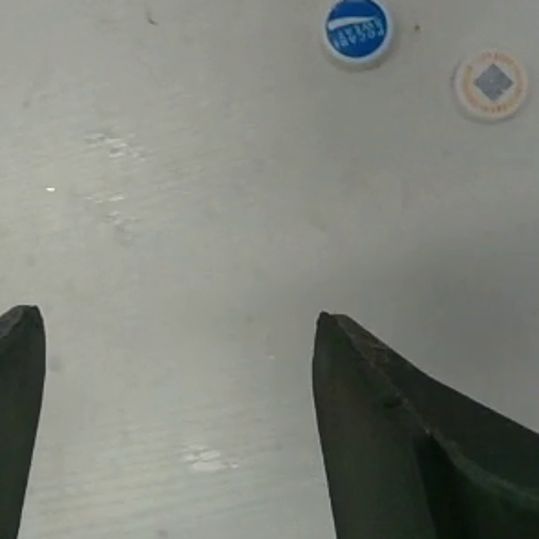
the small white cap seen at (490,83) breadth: 2.9 cm
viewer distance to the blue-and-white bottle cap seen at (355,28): 31.8 cm
